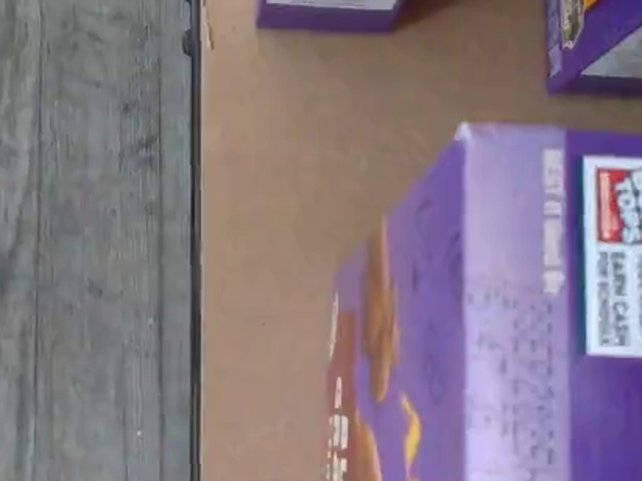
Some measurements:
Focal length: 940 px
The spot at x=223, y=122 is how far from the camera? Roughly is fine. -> 32 cm.
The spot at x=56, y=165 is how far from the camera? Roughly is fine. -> 38 cm.
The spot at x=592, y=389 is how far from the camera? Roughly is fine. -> 11 cm.
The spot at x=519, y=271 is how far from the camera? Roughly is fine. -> 12 cm.
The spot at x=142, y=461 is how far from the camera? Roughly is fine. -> 36 cm.
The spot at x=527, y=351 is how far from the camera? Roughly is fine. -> 11 cm.
